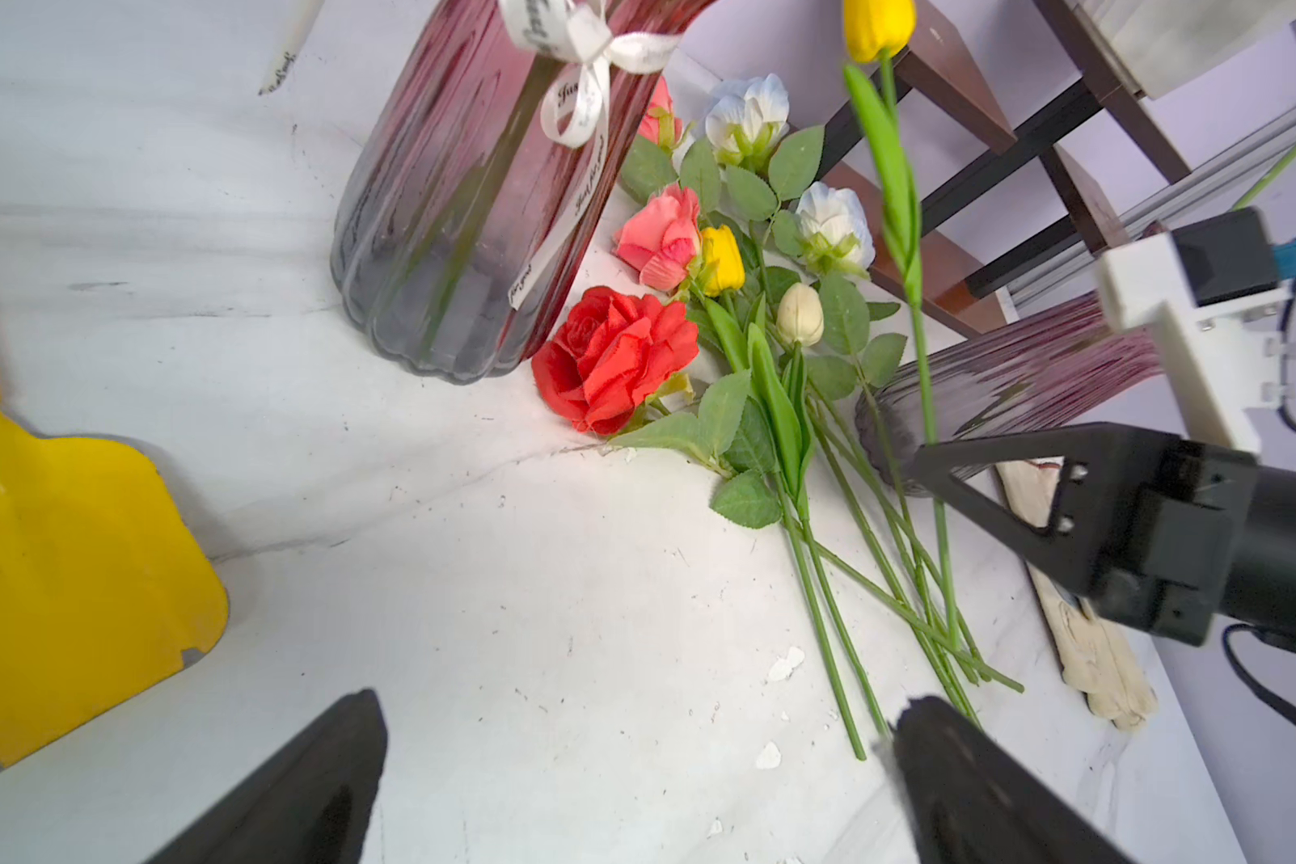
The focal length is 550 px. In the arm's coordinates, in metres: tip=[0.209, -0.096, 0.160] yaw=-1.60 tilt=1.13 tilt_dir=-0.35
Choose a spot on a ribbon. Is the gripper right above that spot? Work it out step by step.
Ribbon: at (550, 26)
Going straight down, the gripper lands at: (428, 758)
Offset right in the image ≈ -0.049 m (measured parallel to the ground, though from here the point appears right of the landing spot)
Offset up in the image ≈ 0.087 m
Image right, in the arm's axes = (cos(yaw), sin(yaw)) = (cos(-1.60), sin(-1.60)) = (-0.029, -1.000)
Image up, in the arm's axes = (-sin(yaw), cos(yaw)) = (1.000, -0.029)
Move = offset right × image right + offset up × image up = -0.049 × (-0.029, -1.000) + 0.087 × (1.000, -0.029) = (0.088, 0.046) m
Target = tip + move = (0.209, -0.096) + (0.088, 0.046) = (0.297, -0.050) m
Distance to move = √(0.088² + 0.046²) = 0.099 m
Lined up (within 0.02 m)? 0.099 ≥ 0.02, so no
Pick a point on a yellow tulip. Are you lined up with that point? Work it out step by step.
Yellow tulip: at (718, 245)
Going straight down, the gripper lands at: (428, 758)
Offset right in the image ≈ 0.124 m
Offset up in the image ≈ 0.285 m
Image right, in the arm's axes = (cos(yaw), sin(yaw)) = (cos(-1.60), sin(-1.60)) = (-0.029, -1.000)
Image up, in the arm's axes = (-sin(yaw), cos(yaw)) = (1.000, -0.029)
Move = offset right × image right + offset up × image up = 0.124 × (-0.029, -1.000) + 0.285 × (1.000, -0.029) = (0.281, -0.132) m
Target = tip + move = (0.209, -0.096) + (0.281, -0.132) = (0.490, -0.228) m
Distance to move = √(0.281² + (-0.132)²) = 0.310 m
Lined up (within 0.02 m)? 0.310 ≥ 0.02, so no
